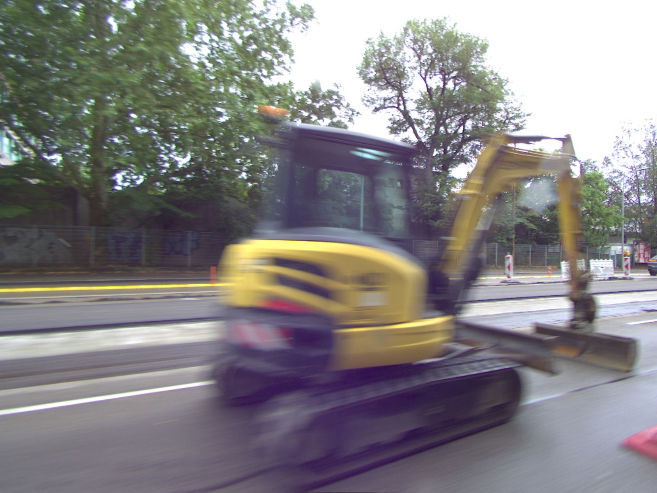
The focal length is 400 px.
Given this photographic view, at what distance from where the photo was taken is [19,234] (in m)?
24.5

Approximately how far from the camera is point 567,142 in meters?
5.45

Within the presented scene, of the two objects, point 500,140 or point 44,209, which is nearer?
point 500,140

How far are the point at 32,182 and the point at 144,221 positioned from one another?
616cm

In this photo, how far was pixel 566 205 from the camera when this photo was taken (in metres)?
5.43

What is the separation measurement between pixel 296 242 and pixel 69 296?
391 inches

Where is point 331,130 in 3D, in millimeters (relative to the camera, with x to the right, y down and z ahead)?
(27, -936, 3409)

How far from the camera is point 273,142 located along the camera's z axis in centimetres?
369

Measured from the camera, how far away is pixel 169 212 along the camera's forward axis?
24909 mm

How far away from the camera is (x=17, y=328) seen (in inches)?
273

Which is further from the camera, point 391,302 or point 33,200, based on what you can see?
point 33,200

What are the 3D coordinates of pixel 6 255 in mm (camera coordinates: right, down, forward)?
(-18402, 515, 24103)

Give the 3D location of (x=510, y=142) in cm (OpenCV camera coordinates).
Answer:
(210, -115, 457)

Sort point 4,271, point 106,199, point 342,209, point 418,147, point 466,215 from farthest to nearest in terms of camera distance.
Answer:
point 106,199
point 4,271
point 466,215
point 418,147
point 342,209

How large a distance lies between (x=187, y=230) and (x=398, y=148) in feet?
84.3

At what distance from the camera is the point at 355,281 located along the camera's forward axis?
2.96 m

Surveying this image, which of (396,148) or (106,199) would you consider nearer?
(396,148)

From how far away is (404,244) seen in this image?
12.4 feet

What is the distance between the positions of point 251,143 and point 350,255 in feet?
4.26

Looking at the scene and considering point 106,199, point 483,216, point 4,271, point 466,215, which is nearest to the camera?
point 466,215

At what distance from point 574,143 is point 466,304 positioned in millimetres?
3103

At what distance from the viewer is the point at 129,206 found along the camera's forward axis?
81.7ft

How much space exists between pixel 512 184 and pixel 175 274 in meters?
19.8
